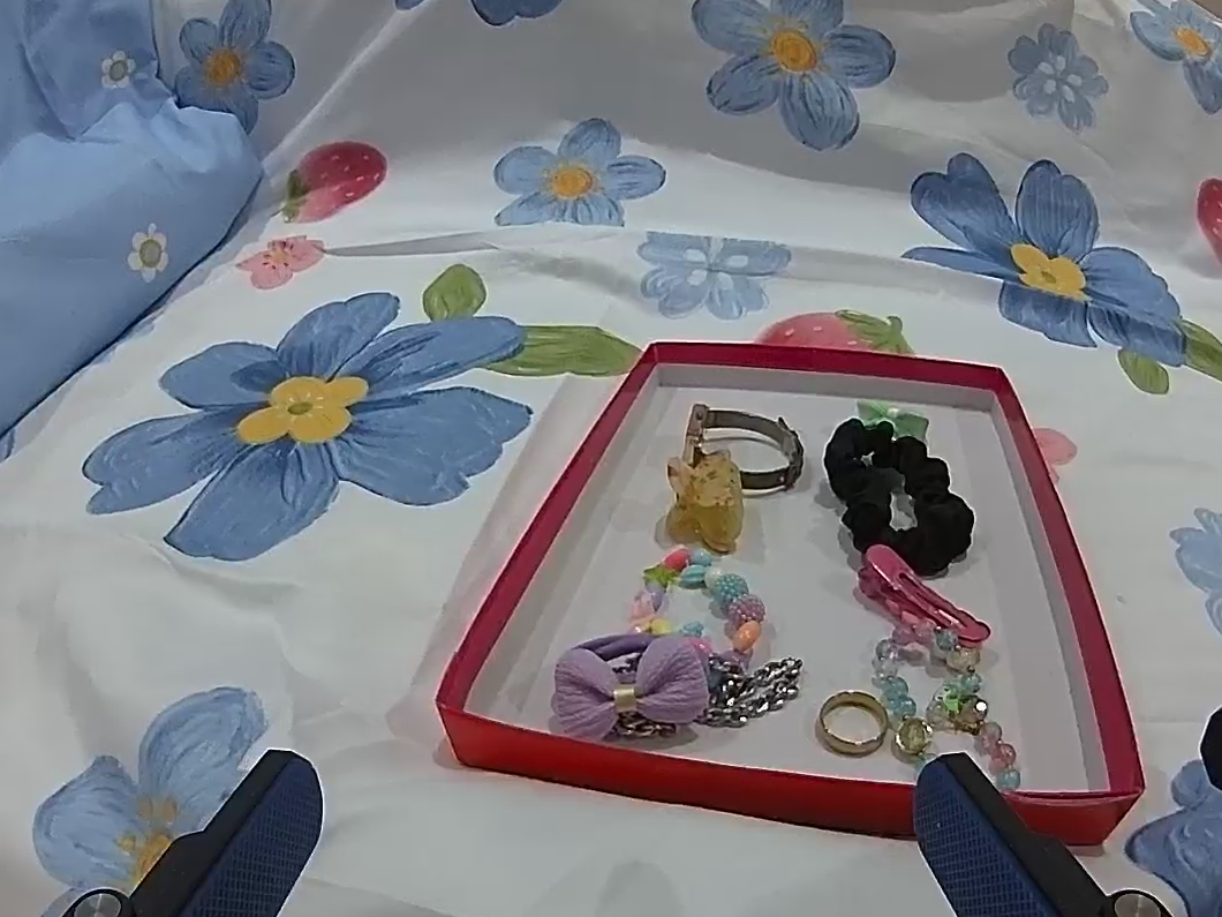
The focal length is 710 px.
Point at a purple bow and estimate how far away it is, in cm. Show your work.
Position in the image: (665, 690)
Opposite edges: (552, 697), (704, 669)
Size in pixels = √((704 - 552)² + (697 - 669)²) = 155 px
Physical size ≈ 4.8 cm
Depth = focal length · physical size / size in pixels = 710 · 4.8 / 155 = 22.0 cm
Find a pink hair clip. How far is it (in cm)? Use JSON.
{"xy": [922, 611], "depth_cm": 24.3}
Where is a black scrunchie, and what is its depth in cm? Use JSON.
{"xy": [865, 456], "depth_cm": 31.6}
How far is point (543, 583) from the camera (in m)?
0.275
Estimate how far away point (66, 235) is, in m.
0.410
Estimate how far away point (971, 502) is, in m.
0.307
